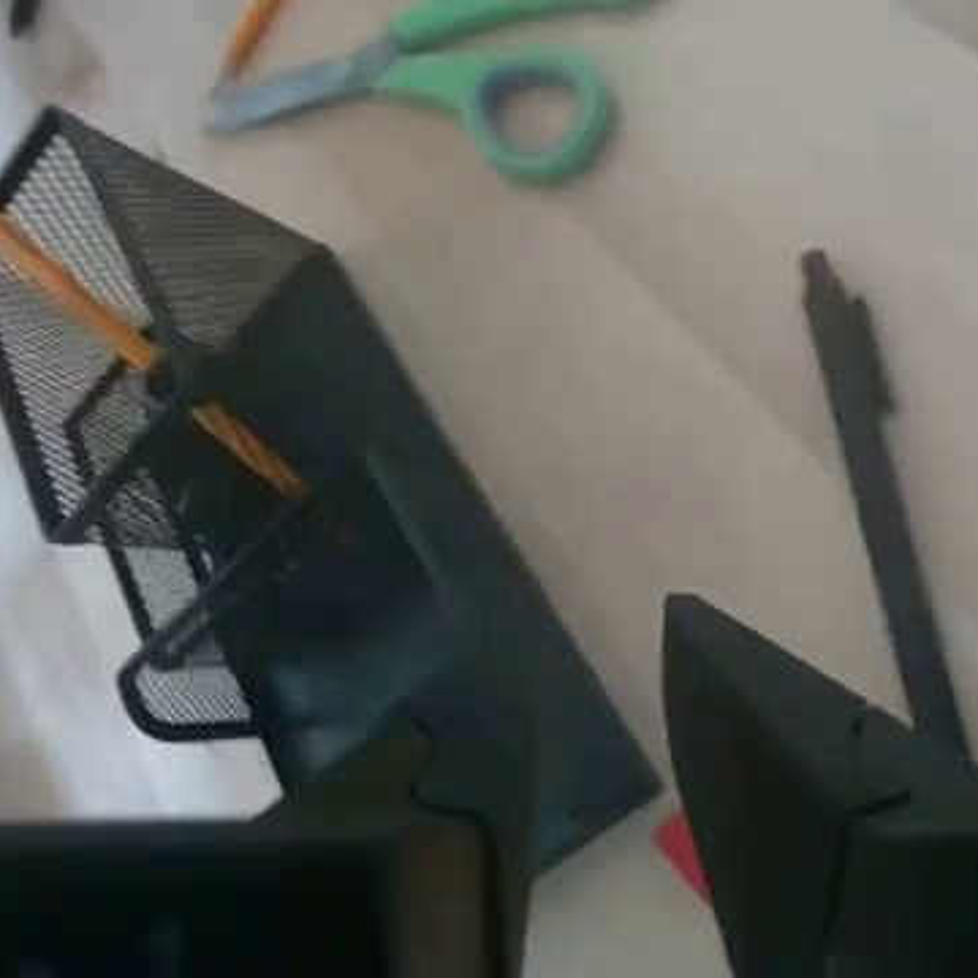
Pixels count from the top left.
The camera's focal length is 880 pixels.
gap fingertips the black pen near <884, 517> - 11.0 cm
